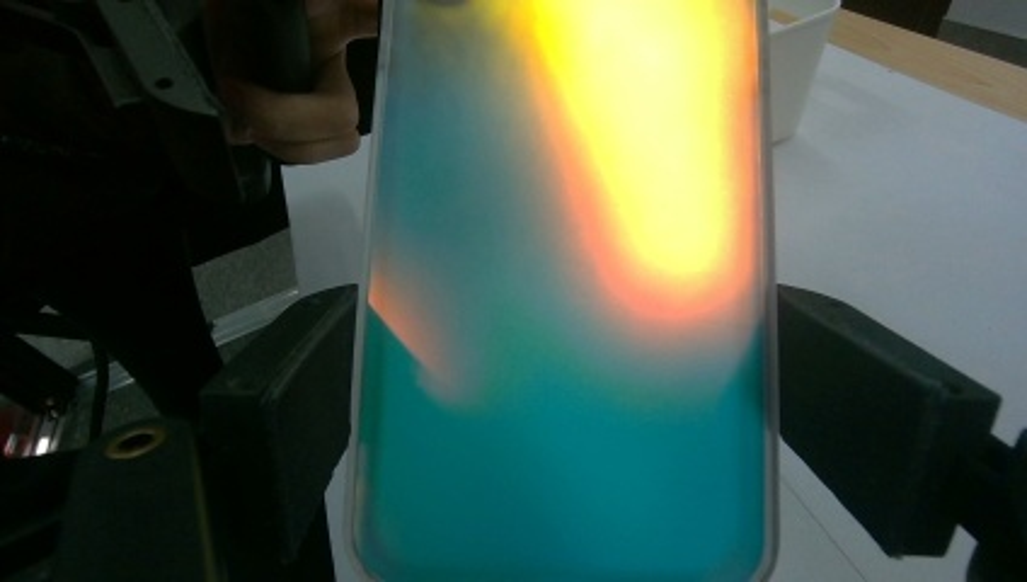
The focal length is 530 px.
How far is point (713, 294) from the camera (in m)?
0.083
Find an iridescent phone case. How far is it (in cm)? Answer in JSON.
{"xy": [560, 459], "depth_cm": 8.0}
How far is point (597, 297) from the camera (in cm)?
8.3
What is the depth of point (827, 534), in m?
0.213
